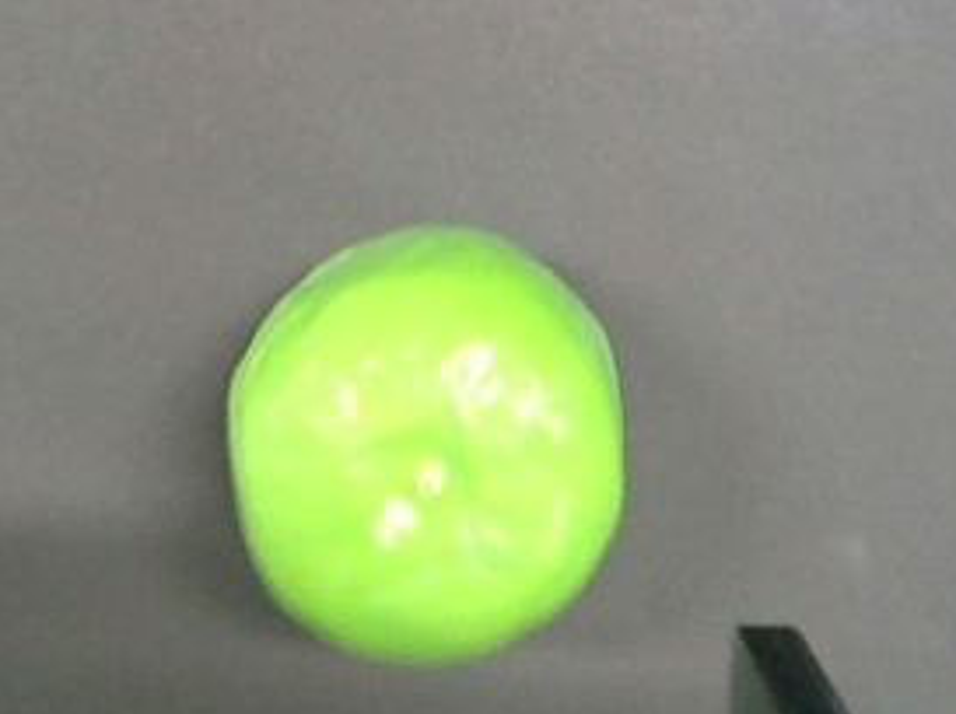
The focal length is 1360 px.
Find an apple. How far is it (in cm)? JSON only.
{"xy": [428, 442], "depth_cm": 22.5}
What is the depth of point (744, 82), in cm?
28.8
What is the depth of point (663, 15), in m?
0.288
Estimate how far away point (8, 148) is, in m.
0.289
